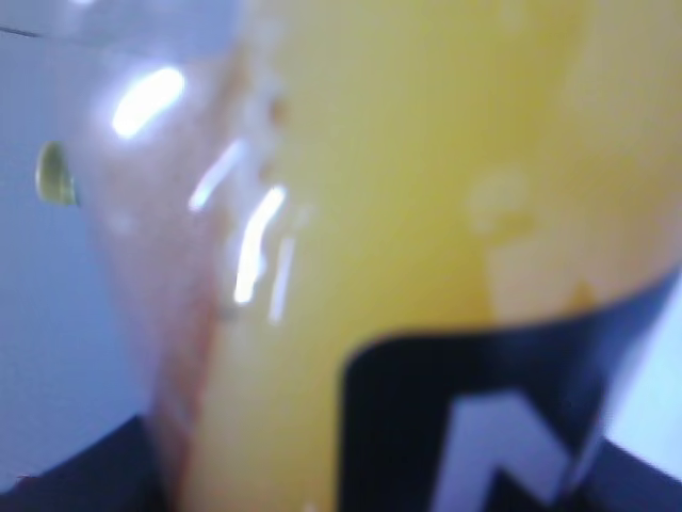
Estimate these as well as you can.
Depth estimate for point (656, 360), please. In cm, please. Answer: 15.6 cm
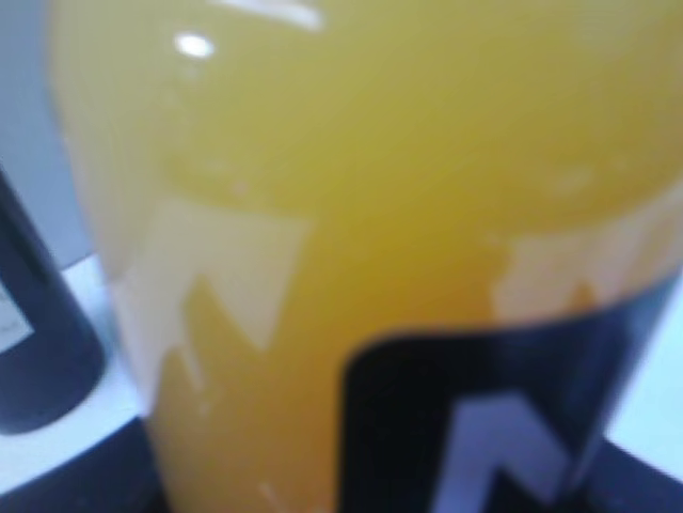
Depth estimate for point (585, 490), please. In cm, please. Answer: 6.6 cm
